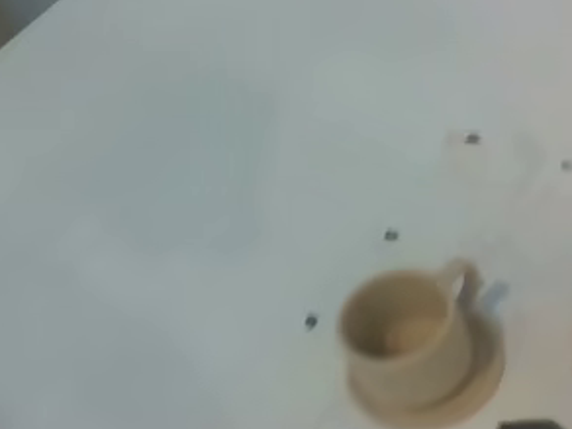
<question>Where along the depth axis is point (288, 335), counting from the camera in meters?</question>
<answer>About 0.609m</answer>
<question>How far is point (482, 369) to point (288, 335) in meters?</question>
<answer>About 0.103m</answer>
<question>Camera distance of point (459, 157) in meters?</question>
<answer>About 0.657m</answer>
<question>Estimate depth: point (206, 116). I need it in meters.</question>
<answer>About 0.751m</answer>
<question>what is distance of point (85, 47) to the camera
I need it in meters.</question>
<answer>About 0.848m</answer>
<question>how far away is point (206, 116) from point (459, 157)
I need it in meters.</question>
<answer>About 0.174m</answer>
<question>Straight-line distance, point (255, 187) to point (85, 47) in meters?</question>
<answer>About 0.227m</answer>
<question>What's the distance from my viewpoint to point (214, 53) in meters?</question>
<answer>About 0.793m</answer>
